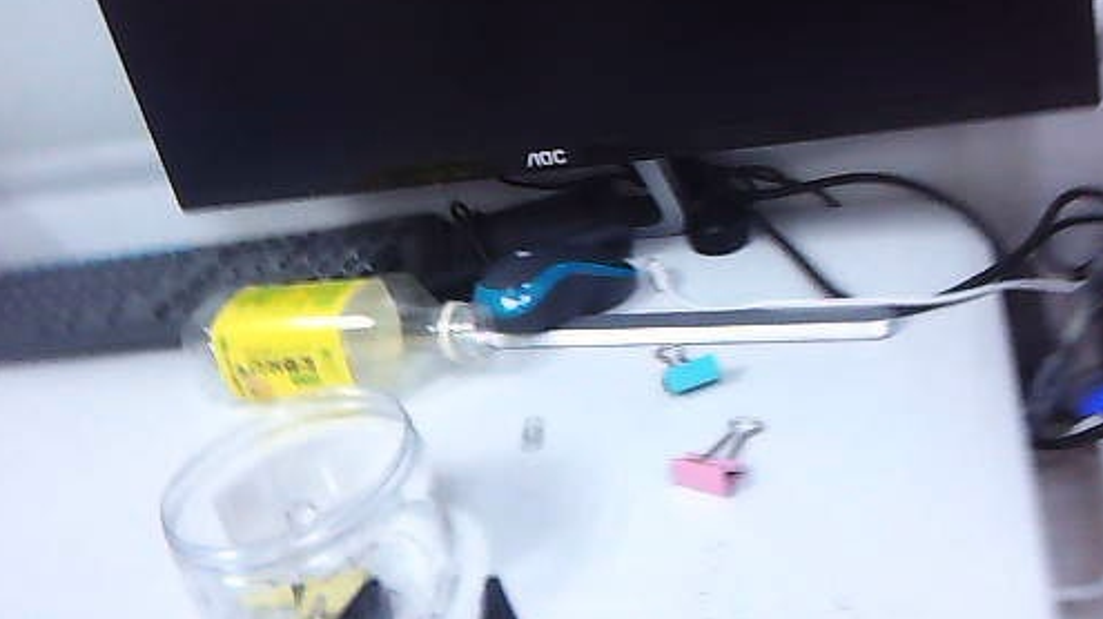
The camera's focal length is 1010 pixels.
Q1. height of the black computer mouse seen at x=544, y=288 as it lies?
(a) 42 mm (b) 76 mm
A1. a

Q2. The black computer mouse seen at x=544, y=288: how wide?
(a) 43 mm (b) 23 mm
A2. a

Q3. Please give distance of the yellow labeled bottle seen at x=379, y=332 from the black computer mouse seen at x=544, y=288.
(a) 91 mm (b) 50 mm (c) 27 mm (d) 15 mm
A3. a

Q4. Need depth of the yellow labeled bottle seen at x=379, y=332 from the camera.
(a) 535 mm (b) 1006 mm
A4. a

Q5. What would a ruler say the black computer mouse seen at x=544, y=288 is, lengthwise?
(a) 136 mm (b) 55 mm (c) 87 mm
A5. c

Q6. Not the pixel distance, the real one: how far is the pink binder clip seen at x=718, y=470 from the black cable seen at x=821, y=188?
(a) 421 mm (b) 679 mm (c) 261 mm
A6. c

